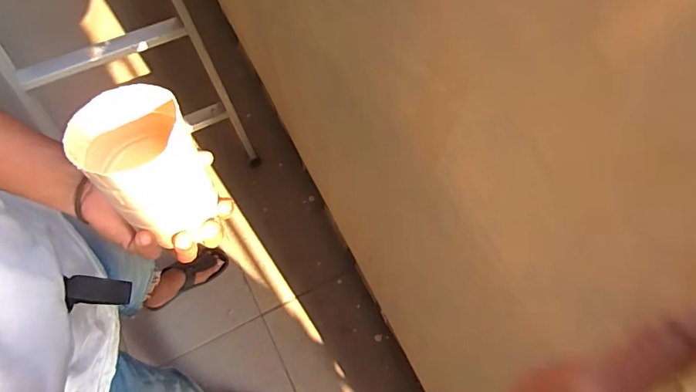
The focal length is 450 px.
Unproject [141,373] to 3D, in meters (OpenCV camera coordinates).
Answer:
(-0.314, 0.271, 0.682)

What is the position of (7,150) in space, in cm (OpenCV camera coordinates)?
(-31.6, -4.3, 41.6)

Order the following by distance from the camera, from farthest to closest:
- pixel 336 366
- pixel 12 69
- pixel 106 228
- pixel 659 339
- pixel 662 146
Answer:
pixel 336 366, pixel 12 69, pixel 662 146, pixel 106 228, pixel 659 339

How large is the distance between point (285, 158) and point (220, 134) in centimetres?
29.0

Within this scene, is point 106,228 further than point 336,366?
No

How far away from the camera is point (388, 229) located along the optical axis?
135.3 centimetres

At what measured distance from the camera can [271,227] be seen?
58.23 inches

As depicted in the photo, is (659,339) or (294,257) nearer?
(659,339)

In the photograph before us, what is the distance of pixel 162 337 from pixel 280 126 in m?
0.803

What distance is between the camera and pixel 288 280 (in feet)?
4.666

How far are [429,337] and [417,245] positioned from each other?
25.4 cm

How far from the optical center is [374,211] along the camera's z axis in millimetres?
1391

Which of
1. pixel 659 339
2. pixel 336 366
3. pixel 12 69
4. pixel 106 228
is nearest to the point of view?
pixel 659 339

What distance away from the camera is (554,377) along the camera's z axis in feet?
0.711

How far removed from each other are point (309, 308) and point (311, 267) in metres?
0.127

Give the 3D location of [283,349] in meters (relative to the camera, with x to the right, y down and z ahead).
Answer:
(-0.188, 0.450, 1.309)

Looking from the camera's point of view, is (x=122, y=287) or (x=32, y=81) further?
(x=32, y=81)

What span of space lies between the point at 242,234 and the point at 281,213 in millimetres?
144

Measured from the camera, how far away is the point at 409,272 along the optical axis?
1.296 meters

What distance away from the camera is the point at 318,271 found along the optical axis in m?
1.414

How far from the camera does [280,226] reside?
1476 mm

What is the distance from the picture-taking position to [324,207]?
4.831 ft

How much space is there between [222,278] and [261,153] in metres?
0.504
